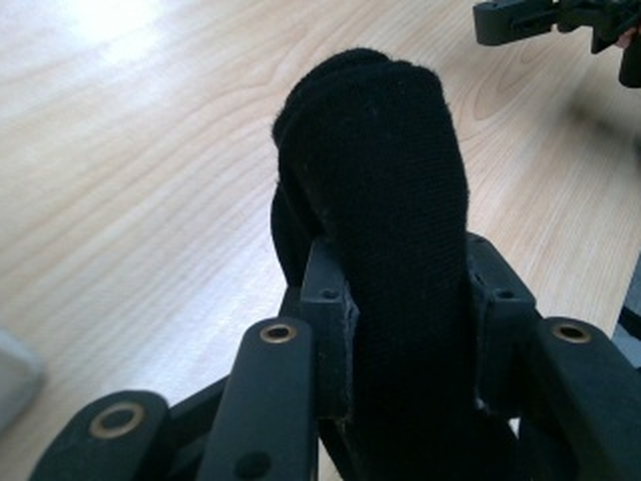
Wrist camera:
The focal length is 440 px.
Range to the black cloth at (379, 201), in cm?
8.2 cm

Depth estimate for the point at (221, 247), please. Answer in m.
0.217 m

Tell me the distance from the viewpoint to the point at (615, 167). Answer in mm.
293 mm

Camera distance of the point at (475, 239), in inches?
4.0 in

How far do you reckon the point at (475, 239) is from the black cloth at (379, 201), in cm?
3.4 cm

